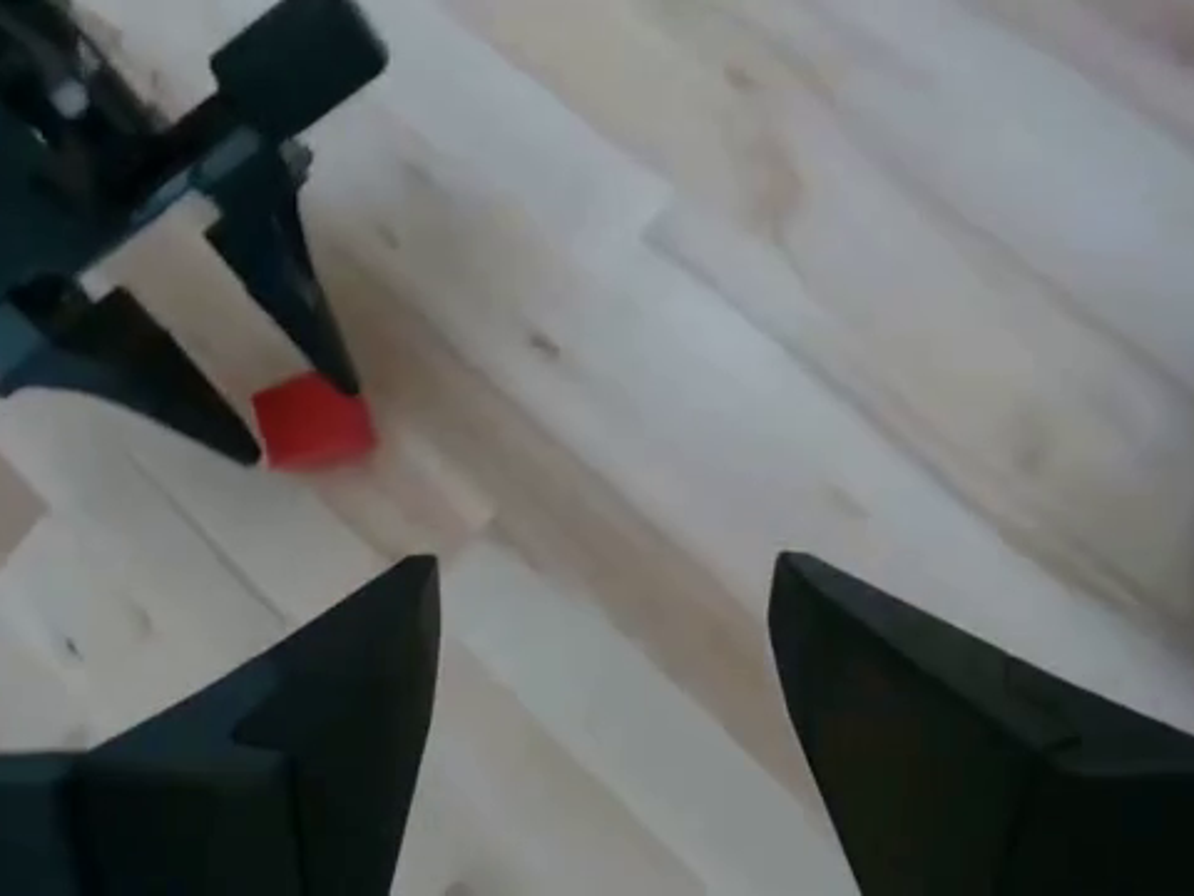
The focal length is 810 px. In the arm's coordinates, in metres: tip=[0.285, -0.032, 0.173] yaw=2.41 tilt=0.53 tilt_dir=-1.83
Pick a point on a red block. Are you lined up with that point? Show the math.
Red block: pixel (317, 431)
Going straight down, the gripper lands at: (700, 561)
Offset right in the picture ≈ -0.130 m
Offset up in the picture ≈ 0.046 m
Picture right, in the arm's axes = (cos(yaw), sin(yaw)) = (cos(2.41), sin(2.41)) = (-0.744, 0.668)
Picture up, in the arm's axes = (-sin(yaw), cos(yaw)) = (-0.668, -0.744)
Move = offset right × picture right + offset up × picture up = -0.130 × (-0.744, 0.668) + 0.046 × (-0.668, -0.744) = (0.066, -0.121) m
Goal = tip + move = (0.285, -0.032) + (0.066, -0.121) = (0.351, -0.153) m
Distance to move = √(0.066² + (-0.121)²) = 0.138 m
Lined up (within 0.02 m)? 0.138 ≥ 0.02, so no
